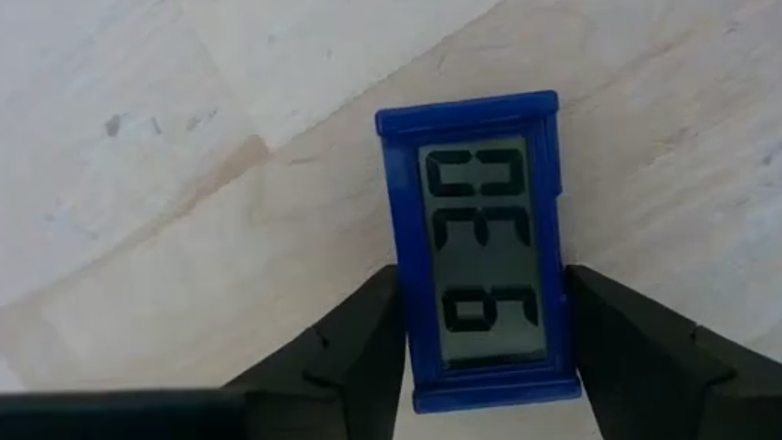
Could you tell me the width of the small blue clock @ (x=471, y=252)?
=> ~3.2 centimetres.
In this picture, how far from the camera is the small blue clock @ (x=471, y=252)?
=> ~9.6 centimetres.
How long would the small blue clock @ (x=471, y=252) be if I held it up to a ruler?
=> ~6.0 centimetres.
